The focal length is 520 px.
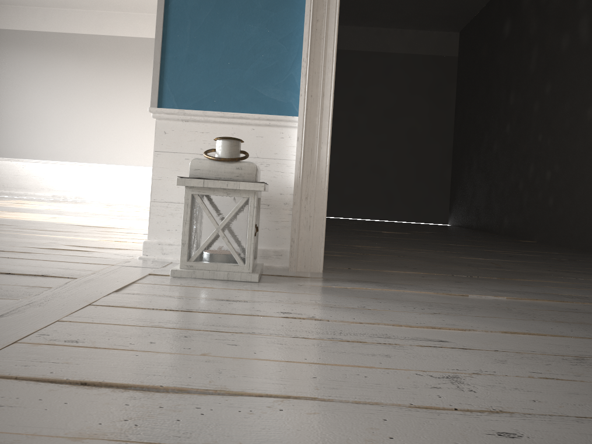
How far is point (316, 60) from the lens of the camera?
1957 mm

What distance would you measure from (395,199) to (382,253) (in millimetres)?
5243

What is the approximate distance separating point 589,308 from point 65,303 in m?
1.50

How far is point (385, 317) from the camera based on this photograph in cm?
130

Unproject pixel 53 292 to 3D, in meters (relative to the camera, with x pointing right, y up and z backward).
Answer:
(-0.62, -0.18, -1.34)

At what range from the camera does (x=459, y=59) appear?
25.5 feet

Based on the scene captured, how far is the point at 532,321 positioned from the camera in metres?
1.37

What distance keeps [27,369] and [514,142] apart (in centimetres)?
567

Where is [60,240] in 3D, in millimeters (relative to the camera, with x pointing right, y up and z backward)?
(-1154, -88, -2538)

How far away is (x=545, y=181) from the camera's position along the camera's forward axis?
4855 millimetres

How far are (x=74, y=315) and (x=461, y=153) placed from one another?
7.10 m

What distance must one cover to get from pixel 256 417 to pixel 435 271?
1.71m

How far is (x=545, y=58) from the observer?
4950 mm

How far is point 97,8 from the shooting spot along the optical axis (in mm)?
7795

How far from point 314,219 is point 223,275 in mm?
471

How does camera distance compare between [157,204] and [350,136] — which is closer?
[157,204]

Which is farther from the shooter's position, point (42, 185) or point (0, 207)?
point (42, 185)

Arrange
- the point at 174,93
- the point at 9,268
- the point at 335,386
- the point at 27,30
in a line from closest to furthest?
the point at 335,386, the point at 9,268, the point at 174,93, the point at 27,30

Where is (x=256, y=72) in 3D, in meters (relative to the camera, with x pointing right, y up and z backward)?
(-0.16, 0.59, -2.00)

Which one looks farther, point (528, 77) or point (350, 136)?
point (350, 136)

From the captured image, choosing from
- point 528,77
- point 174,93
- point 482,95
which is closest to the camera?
point 174,93

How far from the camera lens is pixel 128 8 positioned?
303 inches

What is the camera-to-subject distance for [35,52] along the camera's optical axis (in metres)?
7.95
